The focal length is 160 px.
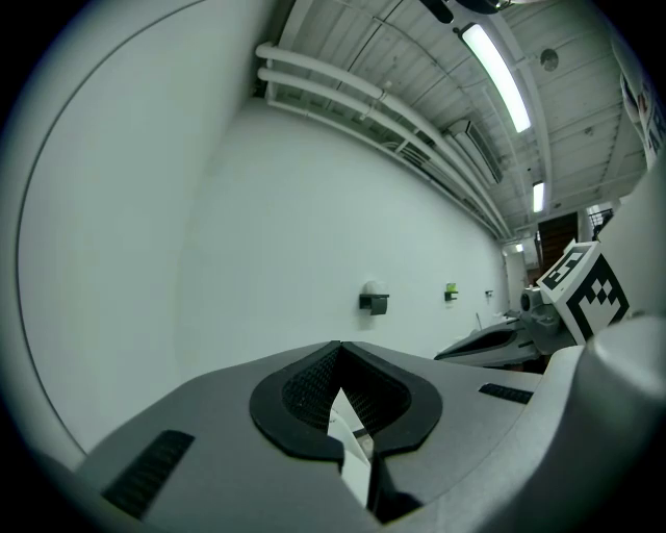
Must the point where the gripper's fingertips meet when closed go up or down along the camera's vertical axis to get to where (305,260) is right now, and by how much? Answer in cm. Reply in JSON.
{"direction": "up", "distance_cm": 7.5}

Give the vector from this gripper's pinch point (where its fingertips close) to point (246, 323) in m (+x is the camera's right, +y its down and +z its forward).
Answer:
(-0.458, 0.238, 0.581)

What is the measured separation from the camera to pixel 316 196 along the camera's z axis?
3.205ft

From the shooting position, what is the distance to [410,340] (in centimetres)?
117.4

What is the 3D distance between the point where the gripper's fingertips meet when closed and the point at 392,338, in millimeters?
1179

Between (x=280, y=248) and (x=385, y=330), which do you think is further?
(x=385, y=330)

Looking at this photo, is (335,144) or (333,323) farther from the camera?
(335,144)

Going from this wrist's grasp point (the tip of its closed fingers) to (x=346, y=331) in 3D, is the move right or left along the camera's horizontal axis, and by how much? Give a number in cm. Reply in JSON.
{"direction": "right", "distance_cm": 4.7}

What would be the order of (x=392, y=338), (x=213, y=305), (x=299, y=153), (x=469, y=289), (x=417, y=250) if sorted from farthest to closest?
1. (x=469, y=289)
2. (x=417, y=250)
3. (x=392, y=338)
4. (x=299, y=153)
5. (x=213, y=305)

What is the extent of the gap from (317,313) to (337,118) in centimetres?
168.7

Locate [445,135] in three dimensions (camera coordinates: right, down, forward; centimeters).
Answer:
(109.2, -129.5, 112.6)

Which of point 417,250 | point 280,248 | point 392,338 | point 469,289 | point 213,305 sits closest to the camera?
point 213,305

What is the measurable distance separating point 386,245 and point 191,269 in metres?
1.244

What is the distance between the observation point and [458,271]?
174.5cm

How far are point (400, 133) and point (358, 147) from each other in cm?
40.2

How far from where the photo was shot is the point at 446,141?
3.819ft

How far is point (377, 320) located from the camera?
1.048 m

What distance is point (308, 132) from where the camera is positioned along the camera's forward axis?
1025 millimetres

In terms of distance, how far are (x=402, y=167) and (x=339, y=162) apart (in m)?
0.845

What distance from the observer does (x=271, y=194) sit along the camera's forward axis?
0.841 m

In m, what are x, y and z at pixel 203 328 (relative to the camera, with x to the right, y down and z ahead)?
(-0.638, 0.306, 0.589)

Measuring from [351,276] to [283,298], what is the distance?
0.440 meters

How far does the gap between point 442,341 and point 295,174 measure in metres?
2.052

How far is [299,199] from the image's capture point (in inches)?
36.16

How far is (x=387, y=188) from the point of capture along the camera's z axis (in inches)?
51.58

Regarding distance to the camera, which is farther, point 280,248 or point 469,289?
point 469,289

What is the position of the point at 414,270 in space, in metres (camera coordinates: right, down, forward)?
(0.684, 0.050, 1.308)
